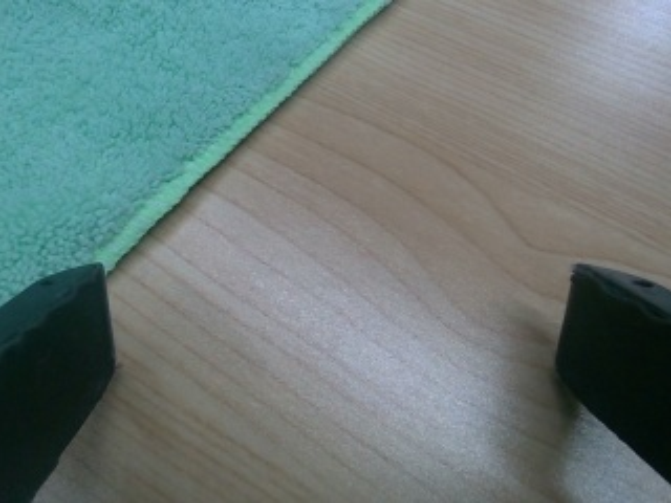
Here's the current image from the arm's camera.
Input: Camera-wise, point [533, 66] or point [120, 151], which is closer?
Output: point [120, 151]
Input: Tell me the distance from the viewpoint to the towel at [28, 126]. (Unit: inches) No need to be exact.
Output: 5 inches
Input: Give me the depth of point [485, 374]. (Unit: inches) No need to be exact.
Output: 4 inches
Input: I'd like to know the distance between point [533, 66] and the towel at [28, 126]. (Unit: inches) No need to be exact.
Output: 6 inches
